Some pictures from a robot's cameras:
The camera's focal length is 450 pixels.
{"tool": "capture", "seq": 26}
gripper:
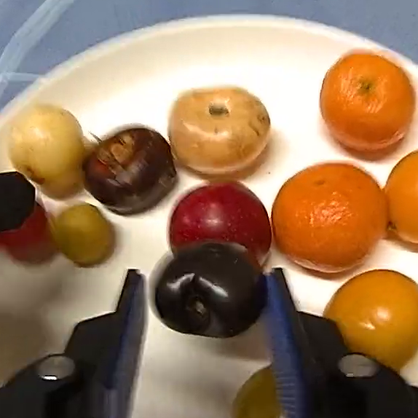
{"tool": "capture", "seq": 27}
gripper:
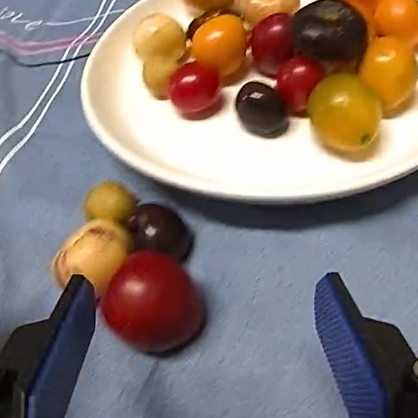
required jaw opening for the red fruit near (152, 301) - 4 centimeters
